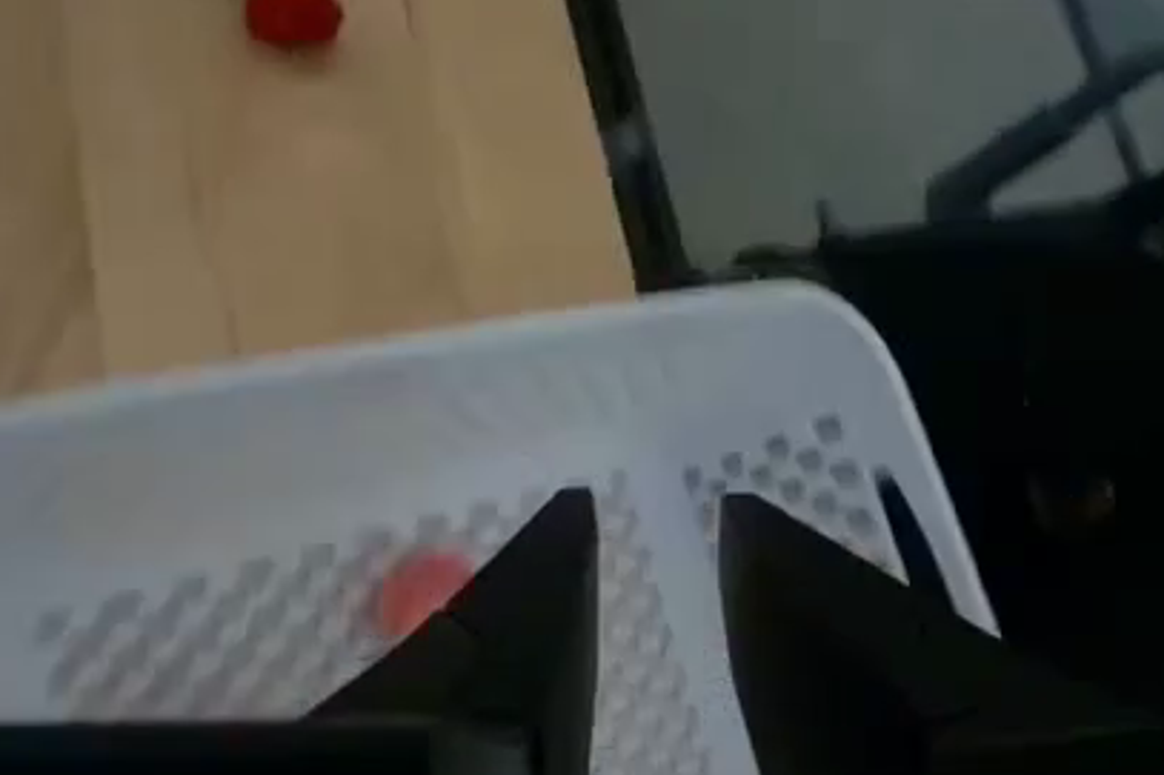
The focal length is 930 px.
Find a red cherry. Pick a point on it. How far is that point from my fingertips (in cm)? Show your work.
Where the fingertips would meet: at (658, 543), depth: about 11.0 cm
Red cherry: at (290, 4), depth: about 25.7 cm
Ahead = object depth - fingertip depth = 25.7 - 11.0 = 14.7 cm
Right of the fingertips: about -8.9 cm
Down from the fingertips: about -12.4 cm
Straight-line distance = sqrt(ahead^2 + right^2 + down^2) = sqrt(14.7^2 + (-8.9)^2 + (-12.4)^2) = 21.2 cm
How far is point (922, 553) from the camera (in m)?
0.21
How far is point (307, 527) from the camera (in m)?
0.22
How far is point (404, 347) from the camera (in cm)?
19.1
